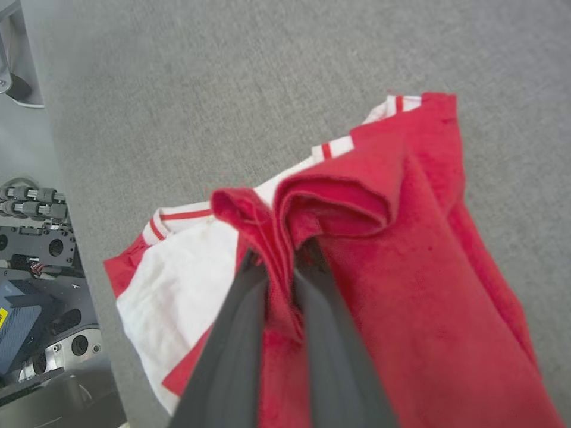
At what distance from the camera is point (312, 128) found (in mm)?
156

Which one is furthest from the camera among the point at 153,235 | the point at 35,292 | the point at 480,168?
the point at 35,292

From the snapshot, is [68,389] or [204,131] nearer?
[204,131]

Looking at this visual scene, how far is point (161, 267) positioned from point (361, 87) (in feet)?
0.469

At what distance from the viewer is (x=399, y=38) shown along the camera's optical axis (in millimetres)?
156

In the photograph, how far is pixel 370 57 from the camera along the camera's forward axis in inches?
6.18

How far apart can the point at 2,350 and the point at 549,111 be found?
63.3 centimetres

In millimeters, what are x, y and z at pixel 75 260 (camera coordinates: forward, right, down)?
(393, -293, 65)

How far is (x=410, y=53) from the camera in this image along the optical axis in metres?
0.154

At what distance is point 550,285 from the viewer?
0.125 metres

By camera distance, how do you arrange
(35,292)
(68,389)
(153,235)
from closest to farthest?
(153,235) < (68,389) < (35,292)

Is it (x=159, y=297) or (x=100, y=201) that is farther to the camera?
(x=100, y=201)

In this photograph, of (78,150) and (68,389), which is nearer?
(78,150)

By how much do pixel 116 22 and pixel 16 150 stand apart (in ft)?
2.572

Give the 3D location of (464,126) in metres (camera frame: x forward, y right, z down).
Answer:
(0.142, 0.088, -0.043)

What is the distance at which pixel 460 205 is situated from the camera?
0.127m

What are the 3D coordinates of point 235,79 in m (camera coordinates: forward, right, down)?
(0.170, -0.030, -0.080)

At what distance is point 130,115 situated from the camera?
18.8 centimetres

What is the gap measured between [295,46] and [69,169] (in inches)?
6.89

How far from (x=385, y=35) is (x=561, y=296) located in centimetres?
15.4

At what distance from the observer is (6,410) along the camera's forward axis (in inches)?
10.62

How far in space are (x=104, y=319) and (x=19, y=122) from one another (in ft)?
2.858

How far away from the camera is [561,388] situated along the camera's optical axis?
0.387ft
